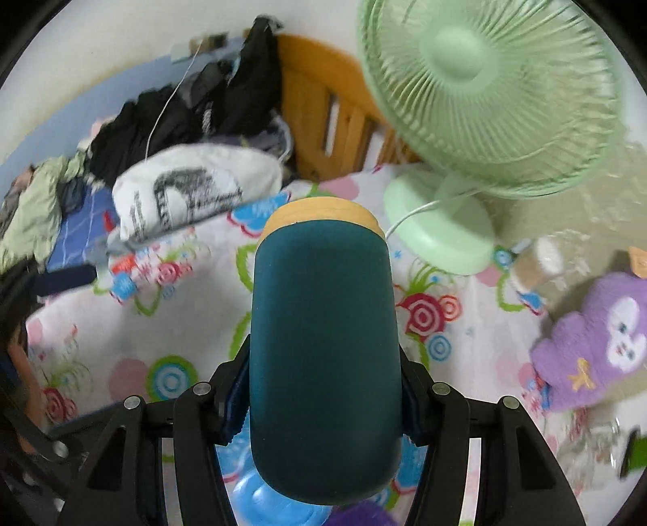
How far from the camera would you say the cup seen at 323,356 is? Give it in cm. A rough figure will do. 7 centimetres
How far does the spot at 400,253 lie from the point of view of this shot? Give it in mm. 273 millimetres
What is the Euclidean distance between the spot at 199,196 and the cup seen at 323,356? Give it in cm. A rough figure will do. 44 centimetres
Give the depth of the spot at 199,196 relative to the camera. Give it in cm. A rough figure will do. 41 centimetres
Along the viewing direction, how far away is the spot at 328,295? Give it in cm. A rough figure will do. 8 centimetres
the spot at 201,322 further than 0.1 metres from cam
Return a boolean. true
